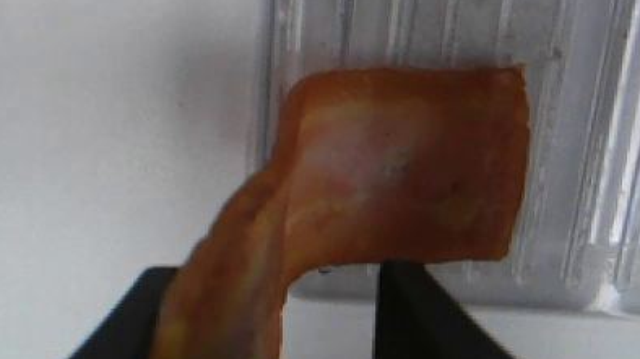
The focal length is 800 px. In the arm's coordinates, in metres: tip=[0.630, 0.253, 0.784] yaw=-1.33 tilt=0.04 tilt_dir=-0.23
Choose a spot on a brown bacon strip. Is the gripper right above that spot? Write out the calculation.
Brown bacon strip: at (410, 163)
Spot straight below the gripper: (267, 177)
Error right in the image ≈ 0.029 m
Error up in the image ≈ 0.006 m
Image right, in the arm's axes = (cos(yaw), sin(yaw)) = (cos(-1.33), sin(-1.33)) = (0.238, -0.971)
Image up, in the arm's axes = (-sin(yaw), cos(yaw)) = (0.971, 0.238)
Move = error right × image right + error up × image up = 0.029 × (0.238, -0.971) + 0.006 × (0.971, 0.238) = (0.013, -0.027) m
Goal = tip + move = (0.630, 0.253) + (0.013, -0.027) = (0.643, 0.226) m
Distance to move = √(0.013² + (-0.027)²) = 0.030 m
Lined up (within 0.02 m)? 0.030 ≥ 0.02, so no
